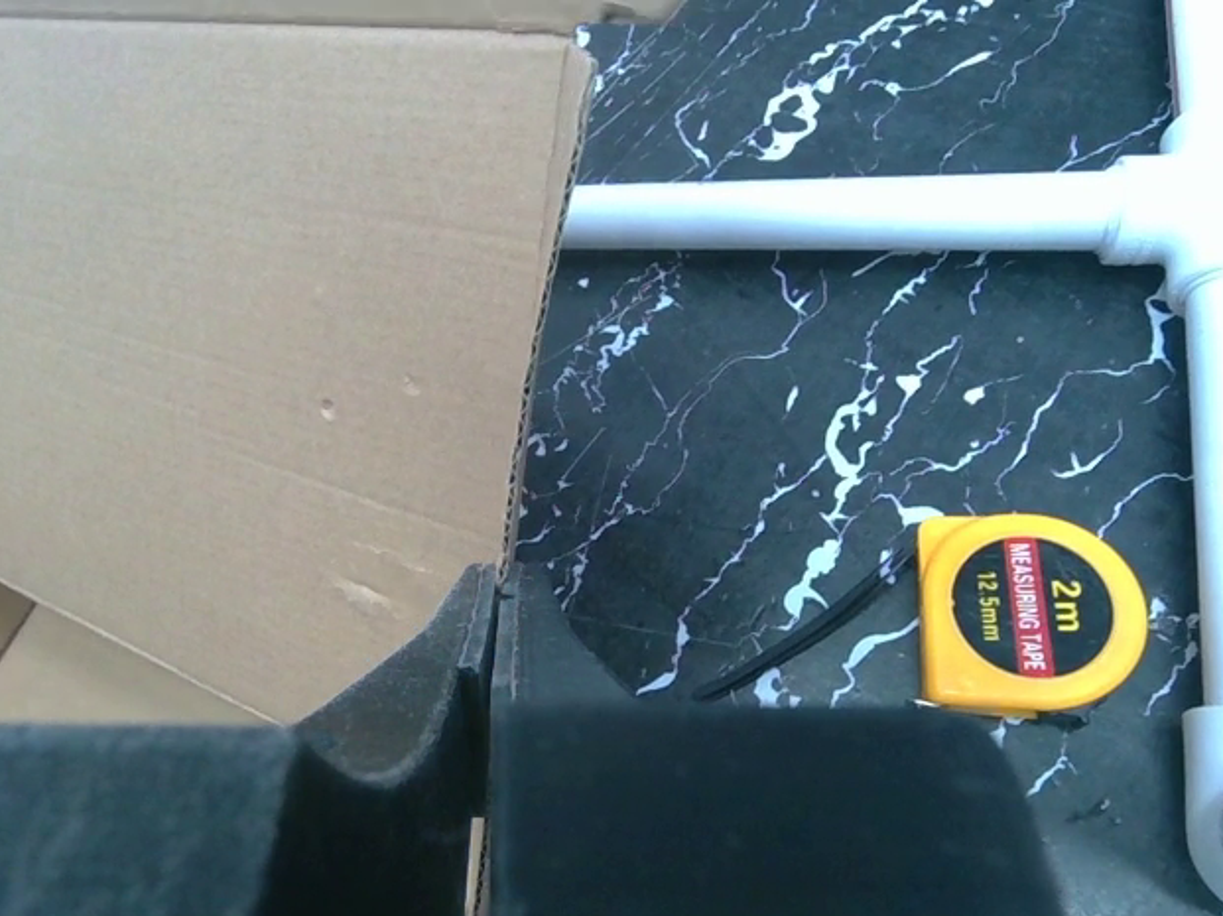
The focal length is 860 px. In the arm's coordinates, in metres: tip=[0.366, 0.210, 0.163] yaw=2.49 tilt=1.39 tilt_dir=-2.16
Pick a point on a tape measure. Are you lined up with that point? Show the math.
Tape measure: at (1032, 601)
Going straight down, the gripper lands at: (654, 747)
Offset right in the picture ~ 0.113 m
Offset up in the picture ~ 0.027 m
Picture right, in the arm's axes = (cos(yaw), sin(yaw)) = (cos(2.49), sin(2.49)) = (-0.795, 0.606)
Picture up, in the arm's axes = (-sin(yaw), cos(yaw)) = (-0.606, -0.795)
Move = offset right * picture right + offset up * picture up = 0.113 * (-0.795, 0.606) + 0.027 * (-0.606, -0.795) = (-0.106, 0.047) m
Goal = tip + move = (0.366, 0.210) + (-0.106, 0.047) = (0.260, 0.257) m
Distance to move = sqrt((-0.106)**2 + 0.047**2) = 0.116 m
Lined up (within 0.02 m)? 0.116 >= 0.02, so no
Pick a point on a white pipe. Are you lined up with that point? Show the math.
White pipe: at (1190, 207)
Going straight down, the gripper lands at: (654, 747)
Offset right in the picture ~ 0.184 m
Offset up in the picture ~ 0.141 m
Picture right, in the arm's axes = (cos(yaw), sin(yaw)) = (cos(2.49), sin(2.49)) = (-0.795, 0.606)
Picture up, in the arm's axes = (-sin(yaw), cos(yaw)) = (-0.606, -0.795)
Move = offset right * picture right + offset up * picture up = 0.184 * (-0.795, 0.606) + 0.141 * (-0.606, -0.795) = (-0.232, -0.001) m
Goal = tip + move = (0.366, 0.210) + (-0.232, -0.001) = (0.134, 0.209) m
Distance to move = sqrt((-0.232)**2 + (-0.001)**2) = 0.232 m
Lined up (within 0.02 m)? 0.232 >= 0.02, so no
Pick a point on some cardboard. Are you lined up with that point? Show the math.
Cardboard: at (134, 257)
Going straight down, the gripper lands at: (654, 747)
Offset right in the picture ~ -0.091 m
Offset up in the picture ~ 0.091 m
Picture right, in the arm's axes = (cos(yaw), sin(yaw)) = (cos(2.49), sin(2.49)) = (-0.795, 0.606)
Picture up, in the arm's axes = (-sin(yaw), cos(yaw)) = (-0.606, -0.795)
Move = offset right * picture right + offset up * picture up = -0.091 * (-0.795, 0.606) + 0.091 * (-0.606, -0.795) = (0.017, -0.127) m
Goal = tip + move = (0.366, 0.210) + (0.017, -0.127) = (0.383, 0.083) m
Distance to move = sqrt(0.017**2 + (-0.127)**2) = 0.128 m
Lined up (within 0.02 m)? 0.128 >= 0.02, so no
